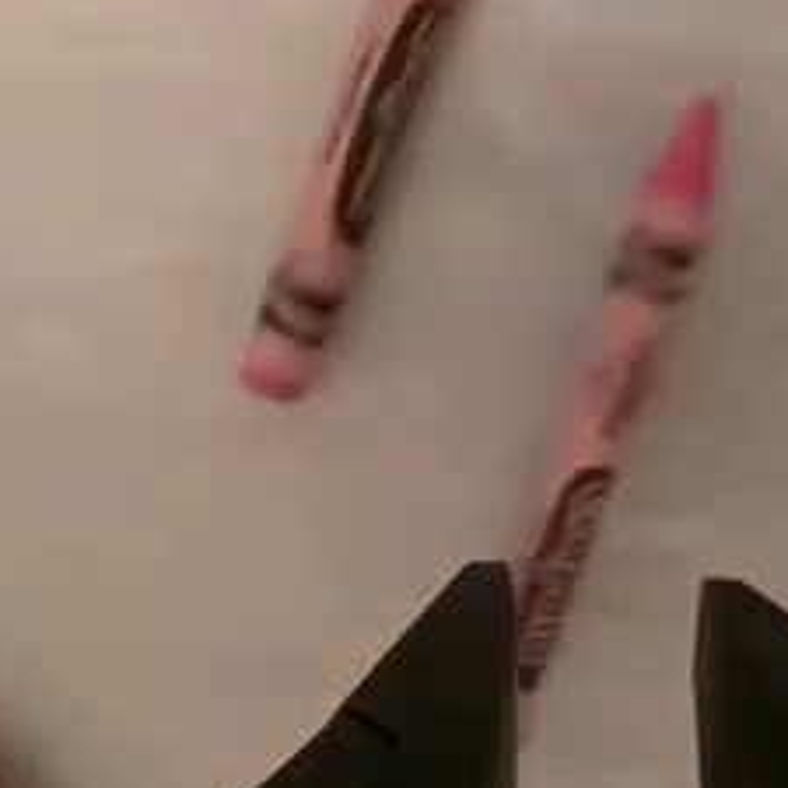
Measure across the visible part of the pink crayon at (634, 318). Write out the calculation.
Actual size ≈ 5.9 cm
Opposite edges: (522, 616), (717, 102)
Apparent size = √((717 − 522)² + (616 − 102)²) = 550 px
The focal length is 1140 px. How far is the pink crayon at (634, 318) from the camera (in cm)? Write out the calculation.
Depth = focal length × actual size ÷ apparent size = 1140 × 5.9 ÷ 550 = 12.2 cm
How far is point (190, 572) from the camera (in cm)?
13.8
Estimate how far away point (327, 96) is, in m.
0.124
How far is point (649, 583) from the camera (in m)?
0.127
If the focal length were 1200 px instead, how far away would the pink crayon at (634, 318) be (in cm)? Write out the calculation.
Depth = focal length × actual size ÷ apparent size = 1200 × 5.9 ÷ 550 = 12.9 cm
